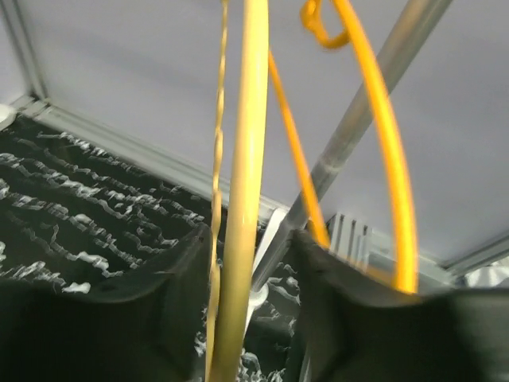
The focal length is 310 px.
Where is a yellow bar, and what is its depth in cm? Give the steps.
Pixel: (250, 135)
Endpoints: (230, 190), (259, 192)
Span in pixels = √((259 - 230)² + (192 - 190)²) = 29 px
True span ≈ 1.1 cm
Depth = focal length × true span / span in pixels = 310 × 1.1 / 29 = 11.8 cm
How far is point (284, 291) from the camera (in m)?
0.570
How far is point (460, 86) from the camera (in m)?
0.434
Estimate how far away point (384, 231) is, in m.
0.713
